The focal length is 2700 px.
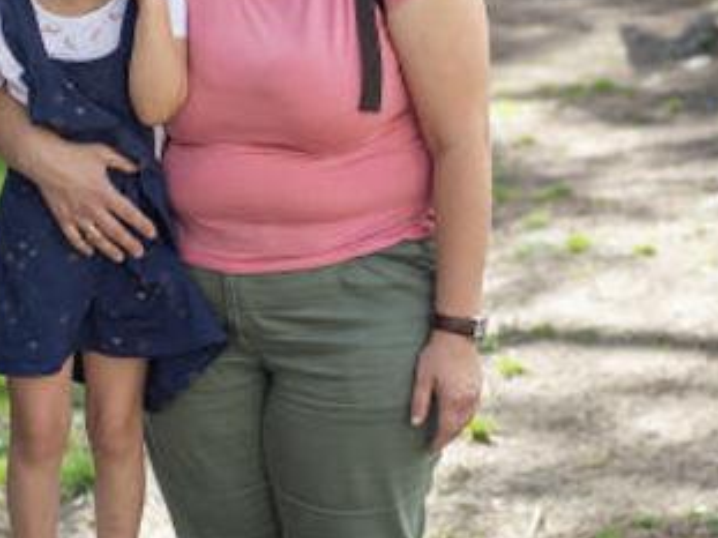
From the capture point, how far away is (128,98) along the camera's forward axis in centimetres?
365

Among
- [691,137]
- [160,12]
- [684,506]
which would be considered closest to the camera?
[160,12]

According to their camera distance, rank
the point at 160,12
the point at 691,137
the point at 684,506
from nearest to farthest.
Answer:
the point at 160,12
the point at 684,506
the point at 691,137

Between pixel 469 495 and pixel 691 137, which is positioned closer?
pixel 469 495

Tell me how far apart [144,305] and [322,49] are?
437 millimetres

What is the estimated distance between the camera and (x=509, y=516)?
5.99 m

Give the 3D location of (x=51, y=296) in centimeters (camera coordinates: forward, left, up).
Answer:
(366, 42, -4)

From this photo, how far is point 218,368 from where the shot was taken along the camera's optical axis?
3808mm

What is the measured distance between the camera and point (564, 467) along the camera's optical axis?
624 centimetres

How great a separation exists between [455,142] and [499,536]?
234 cm

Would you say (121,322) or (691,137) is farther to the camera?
(691,137)

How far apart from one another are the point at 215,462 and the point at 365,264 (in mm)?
382

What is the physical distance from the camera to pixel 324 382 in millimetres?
3776

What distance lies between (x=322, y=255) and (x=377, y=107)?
235mm

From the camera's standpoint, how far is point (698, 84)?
9752 millimetres

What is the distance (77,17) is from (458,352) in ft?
2.29

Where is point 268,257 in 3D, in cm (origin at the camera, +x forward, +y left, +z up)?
(373, 12, 2)

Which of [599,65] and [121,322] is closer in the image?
[121,322]

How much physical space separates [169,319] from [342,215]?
0.28 metres

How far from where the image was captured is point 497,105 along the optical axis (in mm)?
9839

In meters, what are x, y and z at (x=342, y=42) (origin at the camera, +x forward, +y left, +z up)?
(3.60, 0.02, 0.30)

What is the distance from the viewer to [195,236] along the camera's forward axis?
3762 millimetres

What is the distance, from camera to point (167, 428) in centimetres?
387
